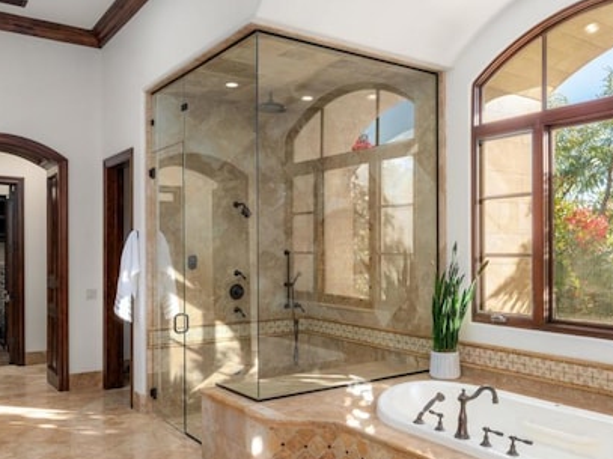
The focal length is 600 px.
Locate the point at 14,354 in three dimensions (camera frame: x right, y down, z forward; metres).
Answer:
(-3.31, 1.42, 6.87)

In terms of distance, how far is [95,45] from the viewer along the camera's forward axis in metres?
5.75

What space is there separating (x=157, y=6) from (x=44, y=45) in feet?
5.14

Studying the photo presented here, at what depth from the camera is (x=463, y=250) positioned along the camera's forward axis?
159 inches

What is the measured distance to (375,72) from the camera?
4053 mm

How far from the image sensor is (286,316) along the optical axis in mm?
3801

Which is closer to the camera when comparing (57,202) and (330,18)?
(330,18)

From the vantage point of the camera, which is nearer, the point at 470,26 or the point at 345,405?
the point at 345,405

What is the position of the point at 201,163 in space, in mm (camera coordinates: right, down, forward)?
(-737, -462, 4254)

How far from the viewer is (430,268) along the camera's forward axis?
4.19m

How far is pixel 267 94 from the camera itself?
3.67 metres

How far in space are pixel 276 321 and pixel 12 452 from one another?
1.91 m

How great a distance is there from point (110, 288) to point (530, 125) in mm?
3916

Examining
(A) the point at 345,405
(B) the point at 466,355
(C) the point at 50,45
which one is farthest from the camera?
(C) the point at 50,45

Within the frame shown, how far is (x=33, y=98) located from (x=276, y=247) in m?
3.14

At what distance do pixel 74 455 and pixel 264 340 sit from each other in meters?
1.44

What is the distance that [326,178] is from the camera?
393 centimetres

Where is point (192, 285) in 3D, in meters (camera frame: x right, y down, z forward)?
(-0.82, 0.40, 4.32)

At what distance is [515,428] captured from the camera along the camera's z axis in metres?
3.15

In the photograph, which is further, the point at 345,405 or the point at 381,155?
the point at 381,155

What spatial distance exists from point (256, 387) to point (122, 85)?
3.12 meters

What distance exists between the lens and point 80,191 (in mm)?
5710

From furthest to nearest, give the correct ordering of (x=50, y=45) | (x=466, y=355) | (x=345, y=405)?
(x=50, y=45)
(x=466, y=355)
(x=345, y=405)
